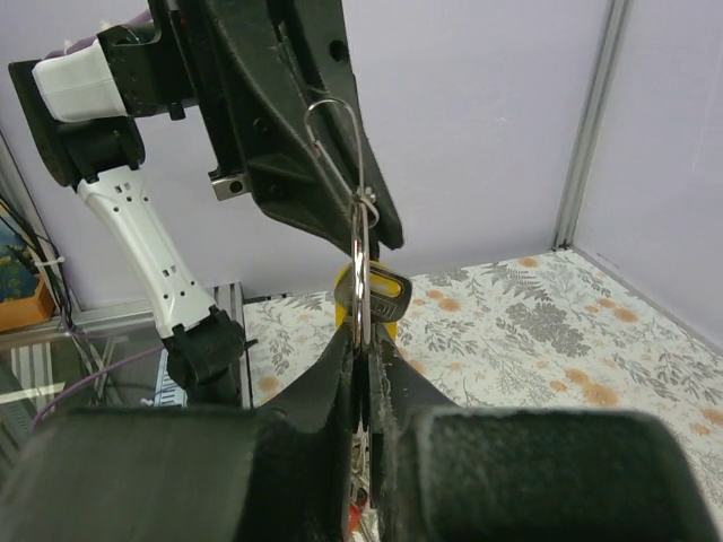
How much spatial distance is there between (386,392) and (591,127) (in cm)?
96.0

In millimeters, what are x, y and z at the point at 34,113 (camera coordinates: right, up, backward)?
(-320, 157, -423)

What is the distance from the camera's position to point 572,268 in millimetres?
899

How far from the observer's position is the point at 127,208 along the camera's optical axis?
1.570 feet

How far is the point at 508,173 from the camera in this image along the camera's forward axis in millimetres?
902

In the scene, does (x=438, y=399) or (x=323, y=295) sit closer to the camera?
(x=438, y=399)

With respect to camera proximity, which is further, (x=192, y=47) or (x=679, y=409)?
(x=679, y=409)

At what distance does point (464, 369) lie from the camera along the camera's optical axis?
2.158ft

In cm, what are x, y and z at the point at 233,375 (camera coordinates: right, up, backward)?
(-18.6, -14.0, -62.0)

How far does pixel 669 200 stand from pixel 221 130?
2.669 feet

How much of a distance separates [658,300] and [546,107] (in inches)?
16.41

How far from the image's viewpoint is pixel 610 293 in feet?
2.698

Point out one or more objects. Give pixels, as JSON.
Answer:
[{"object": "keyring", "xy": [359, 243]}]

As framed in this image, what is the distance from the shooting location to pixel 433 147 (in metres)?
0.832

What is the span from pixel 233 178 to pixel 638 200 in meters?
0.840

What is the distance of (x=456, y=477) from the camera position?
0.102 ft

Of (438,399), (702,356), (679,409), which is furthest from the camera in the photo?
(702,356)

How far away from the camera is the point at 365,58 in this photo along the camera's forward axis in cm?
72.0
